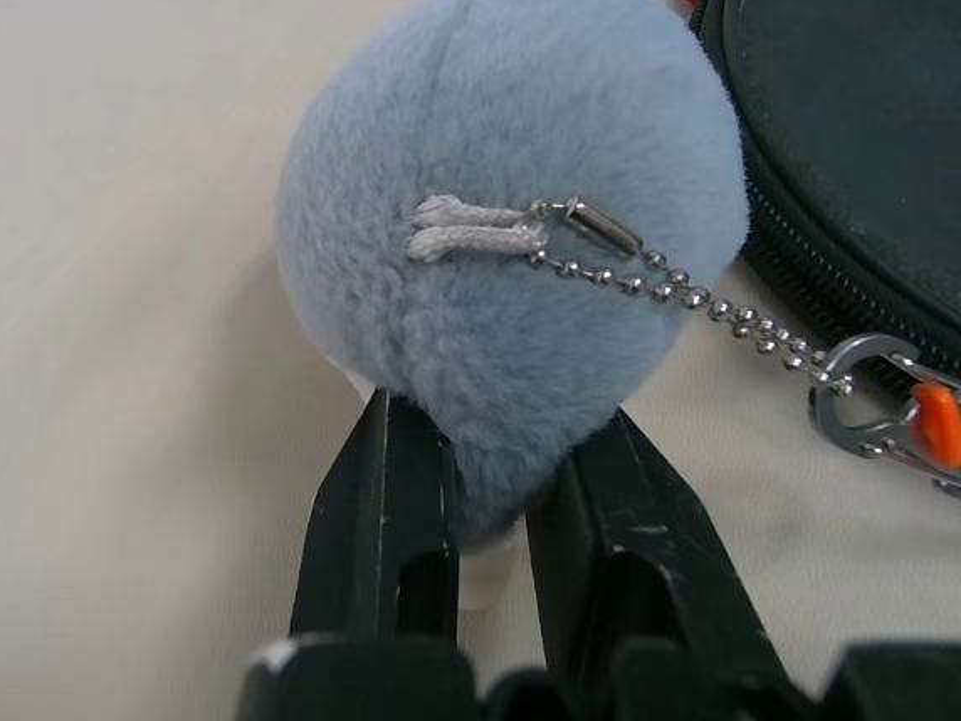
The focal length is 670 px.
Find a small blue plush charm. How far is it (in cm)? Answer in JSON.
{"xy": [551, 89], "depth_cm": 7.1}
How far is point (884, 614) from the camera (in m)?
0.107
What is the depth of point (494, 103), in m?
0.072
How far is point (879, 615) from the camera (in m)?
0.107
